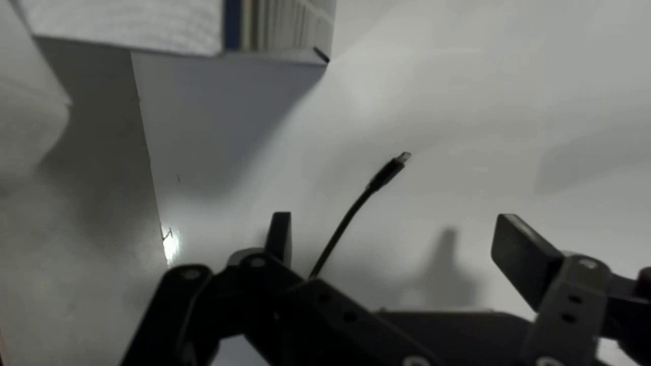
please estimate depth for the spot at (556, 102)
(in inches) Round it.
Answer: 7
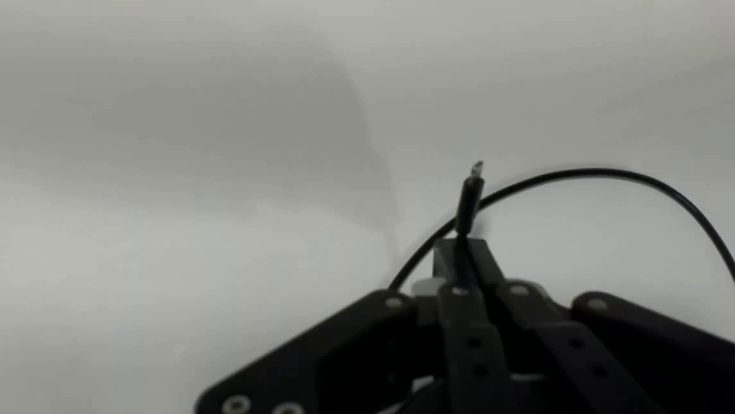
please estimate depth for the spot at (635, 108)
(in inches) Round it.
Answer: 10
